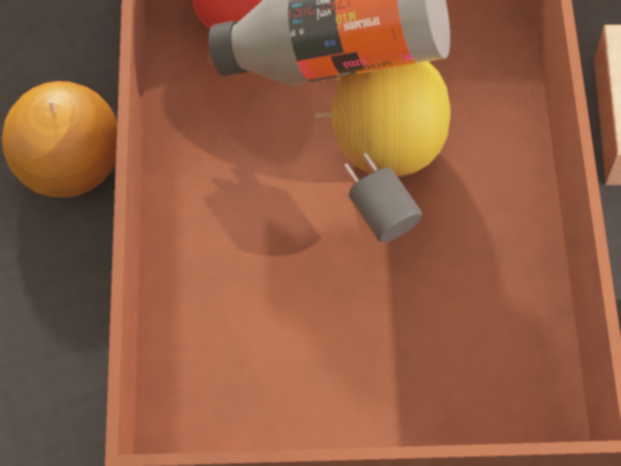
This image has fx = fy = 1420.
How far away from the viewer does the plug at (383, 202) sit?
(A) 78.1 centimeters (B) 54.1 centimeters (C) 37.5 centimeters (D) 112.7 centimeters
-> A
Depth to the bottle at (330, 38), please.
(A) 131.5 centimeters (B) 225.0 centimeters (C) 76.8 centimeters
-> C
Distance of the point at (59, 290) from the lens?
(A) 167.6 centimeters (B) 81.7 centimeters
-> B
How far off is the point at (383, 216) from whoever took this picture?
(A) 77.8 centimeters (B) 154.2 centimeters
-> A
